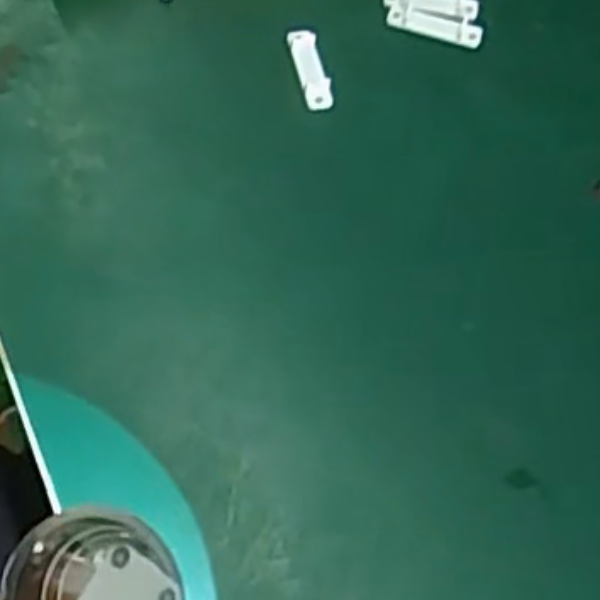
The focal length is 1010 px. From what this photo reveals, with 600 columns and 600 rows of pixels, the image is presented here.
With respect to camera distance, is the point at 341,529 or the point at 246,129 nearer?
the point at 341,529

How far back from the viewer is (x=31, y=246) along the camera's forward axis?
339mm

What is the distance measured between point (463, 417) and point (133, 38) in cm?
19.2

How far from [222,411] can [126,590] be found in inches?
4.28

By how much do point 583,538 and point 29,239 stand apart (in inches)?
7.78

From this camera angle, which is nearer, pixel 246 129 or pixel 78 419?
pixel 78 419

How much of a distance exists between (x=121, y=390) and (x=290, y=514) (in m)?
0.07

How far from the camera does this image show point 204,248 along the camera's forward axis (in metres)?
0.35

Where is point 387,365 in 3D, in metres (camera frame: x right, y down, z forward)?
(0.028, 0.020, 0.331)

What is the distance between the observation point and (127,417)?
0.32m

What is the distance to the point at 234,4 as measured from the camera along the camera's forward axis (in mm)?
397

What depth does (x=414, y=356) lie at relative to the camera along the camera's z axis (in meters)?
0.33

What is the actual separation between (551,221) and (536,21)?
0.10m

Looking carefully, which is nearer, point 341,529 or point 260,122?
point 341,529

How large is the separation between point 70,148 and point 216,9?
8.8 centimetres

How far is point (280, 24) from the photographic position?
0.39m

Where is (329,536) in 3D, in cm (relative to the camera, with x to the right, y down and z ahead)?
(0.8, 6.9, 30.8)

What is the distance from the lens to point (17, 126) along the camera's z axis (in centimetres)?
36.4

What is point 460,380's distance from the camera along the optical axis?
32.9 cm

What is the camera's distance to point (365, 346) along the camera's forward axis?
1.094 ft

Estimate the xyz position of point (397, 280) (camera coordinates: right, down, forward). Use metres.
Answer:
(0.033, -0.007, 0.346)
